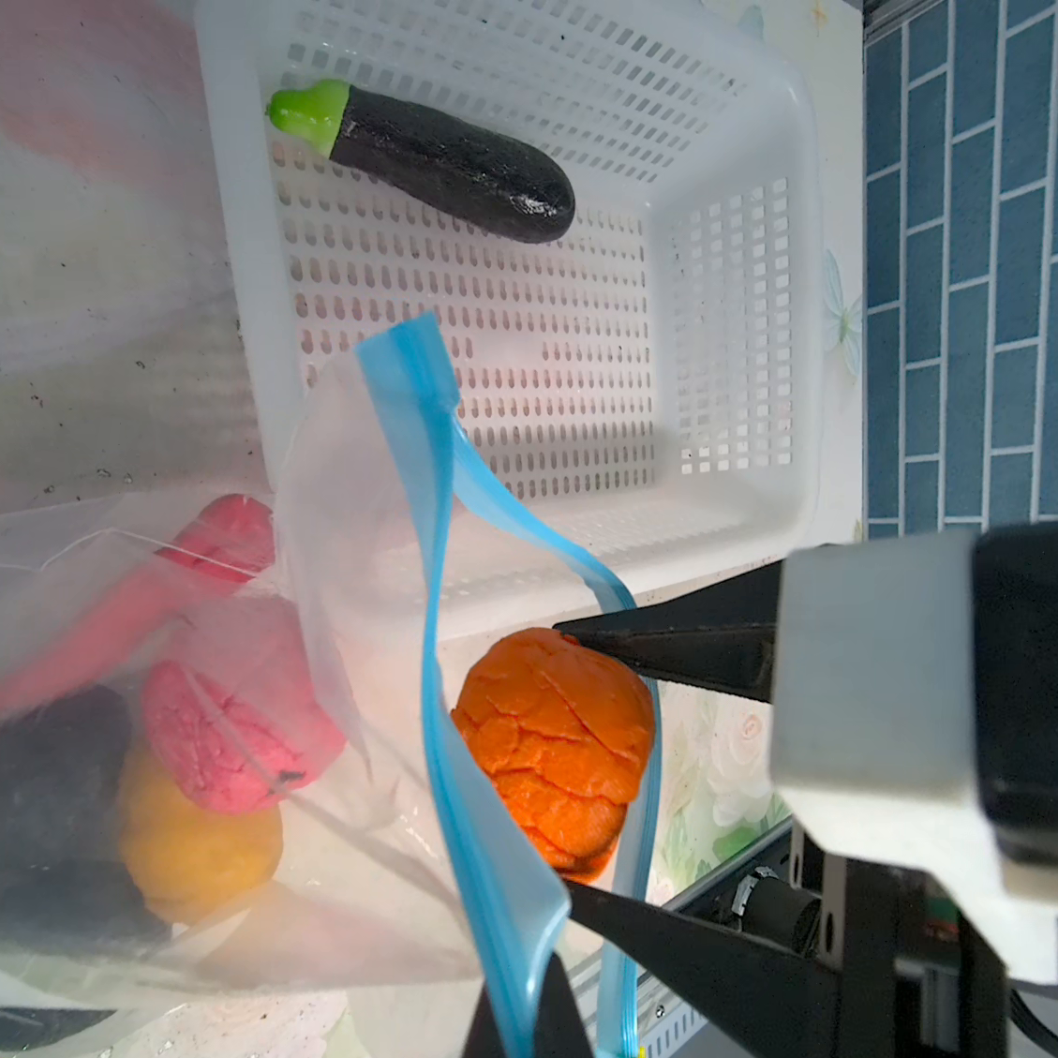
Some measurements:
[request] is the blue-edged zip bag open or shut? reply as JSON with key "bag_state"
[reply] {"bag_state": "open"}
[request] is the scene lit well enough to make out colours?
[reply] Yes, the lighting is bright enough that the colours are easy to tell apart.
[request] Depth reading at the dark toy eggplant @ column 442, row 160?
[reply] Maybe 313 millimeters.
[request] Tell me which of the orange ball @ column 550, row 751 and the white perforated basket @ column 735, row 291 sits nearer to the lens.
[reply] The orange ball is the nearer one.
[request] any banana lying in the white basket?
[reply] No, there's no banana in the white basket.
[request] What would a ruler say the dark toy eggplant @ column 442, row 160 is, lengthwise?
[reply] 158 millimeters or so.
